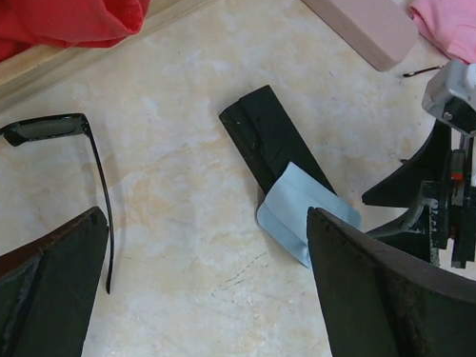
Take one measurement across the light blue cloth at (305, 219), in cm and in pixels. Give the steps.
True size ≈ 6.9 cm
Edges: (284, 247), (328, 190)
Size in the image = sqrt((328 - 284)^2 + (247 - 190)^2) = 72 px
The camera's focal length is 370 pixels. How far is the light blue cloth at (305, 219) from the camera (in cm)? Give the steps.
Distance = focal length * true size / size in the image = 370 * 6.9 / 72 = 35.5 cm
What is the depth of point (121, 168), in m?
0.34
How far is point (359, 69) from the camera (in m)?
0.45
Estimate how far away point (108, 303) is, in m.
0.32
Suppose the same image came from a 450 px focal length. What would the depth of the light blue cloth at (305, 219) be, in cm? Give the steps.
Distance = focal length * true size / size in the image = 450 * 6.9 / 72 = 43.1 cm
